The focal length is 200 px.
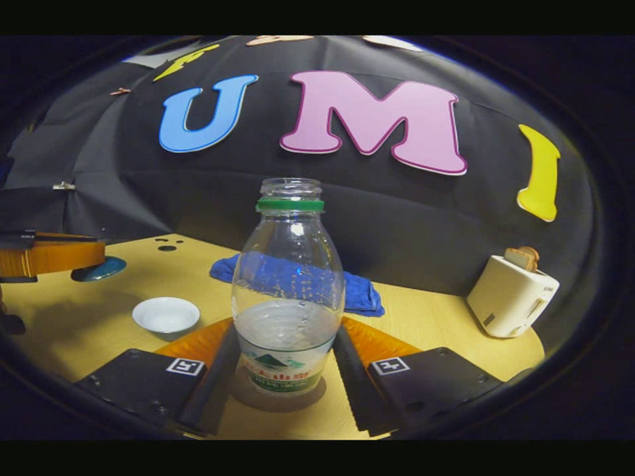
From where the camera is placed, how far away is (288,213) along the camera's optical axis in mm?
99

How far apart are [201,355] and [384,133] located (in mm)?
473

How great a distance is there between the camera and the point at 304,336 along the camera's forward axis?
96mm

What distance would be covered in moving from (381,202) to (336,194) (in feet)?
0.337

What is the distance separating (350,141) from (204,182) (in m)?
0.411

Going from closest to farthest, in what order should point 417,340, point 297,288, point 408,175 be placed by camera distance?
point 297,288 → point 417,340 → point 408,175

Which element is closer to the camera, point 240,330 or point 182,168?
point 240,330

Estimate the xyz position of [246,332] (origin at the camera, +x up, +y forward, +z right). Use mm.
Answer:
(-60, 95, -38)

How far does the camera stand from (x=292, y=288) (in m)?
0.094

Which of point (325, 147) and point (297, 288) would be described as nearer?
point (297, 288)

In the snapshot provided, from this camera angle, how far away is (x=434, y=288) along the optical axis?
19.09 inches

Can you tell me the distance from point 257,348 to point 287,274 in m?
0.054

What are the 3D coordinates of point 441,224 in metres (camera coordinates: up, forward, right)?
(0.044, 0.403, 0.301)

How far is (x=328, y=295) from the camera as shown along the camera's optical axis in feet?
0.334

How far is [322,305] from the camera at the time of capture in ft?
0.327

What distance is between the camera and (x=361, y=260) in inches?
19.64

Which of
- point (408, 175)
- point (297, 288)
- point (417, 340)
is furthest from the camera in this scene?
point (408, 175)

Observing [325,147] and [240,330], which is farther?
[325,147]

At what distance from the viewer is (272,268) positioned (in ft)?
0.311

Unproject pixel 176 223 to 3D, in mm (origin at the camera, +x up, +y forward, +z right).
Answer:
(64, 513, -437)

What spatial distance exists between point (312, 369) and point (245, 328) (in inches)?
2.23

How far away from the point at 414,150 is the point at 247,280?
429 millimetres

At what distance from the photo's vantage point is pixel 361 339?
106 millimetres
